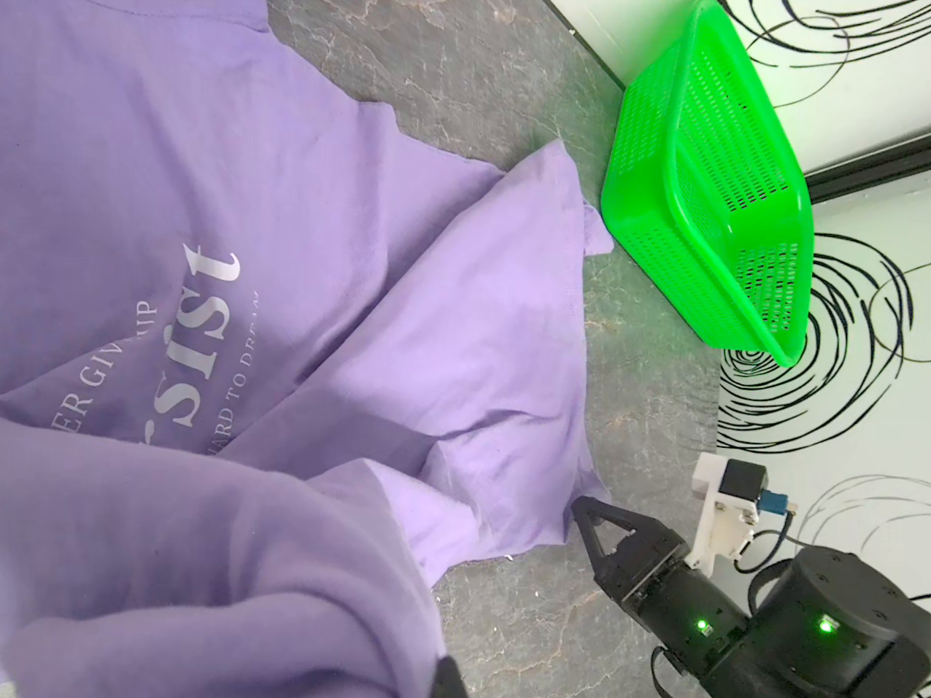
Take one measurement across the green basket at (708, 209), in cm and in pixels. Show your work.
Physical span ≈ 36.0 cm
Opposite edges: (644, 71), (785, 366)
Span in the image = √((785 − 644)² + (366 − 71)²) = 327 px
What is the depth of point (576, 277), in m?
0.480
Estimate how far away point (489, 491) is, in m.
0.403
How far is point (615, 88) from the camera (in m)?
0.575
